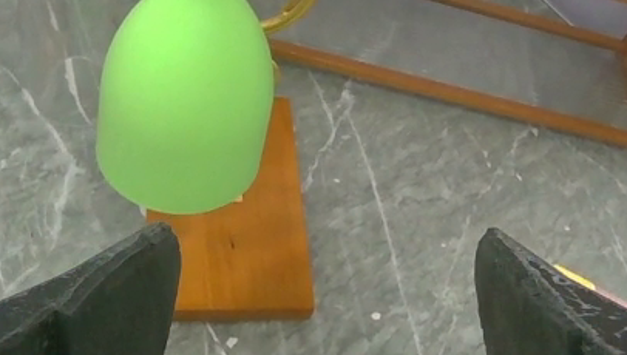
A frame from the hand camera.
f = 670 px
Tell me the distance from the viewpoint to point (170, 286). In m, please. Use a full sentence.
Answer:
The picture puts point (170, 286) at a depth of 0.145 m.
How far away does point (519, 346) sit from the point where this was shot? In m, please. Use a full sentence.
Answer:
The camera is separated from point (519, 346) by 0.109 m.
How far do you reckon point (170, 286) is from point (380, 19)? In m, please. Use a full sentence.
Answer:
Point (170, 286) and point (380, 19) are 0.640 m apart.
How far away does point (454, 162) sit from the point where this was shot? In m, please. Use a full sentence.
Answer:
Point (454, 162) lies at roughly 0.633 m from the camera.
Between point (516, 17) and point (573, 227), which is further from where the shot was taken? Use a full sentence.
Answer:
Out of point (573, 227) and point (516, 17), the one further from the camera is point (516, 17).
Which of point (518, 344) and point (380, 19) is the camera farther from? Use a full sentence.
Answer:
Comparing point (518, 344) with point (380, 19), the object at greater depth is point (380, 19).
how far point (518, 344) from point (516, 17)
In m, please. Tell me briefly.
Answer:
Straight-line distance, point (518, 344) to point (516, 17): 0.747 m.
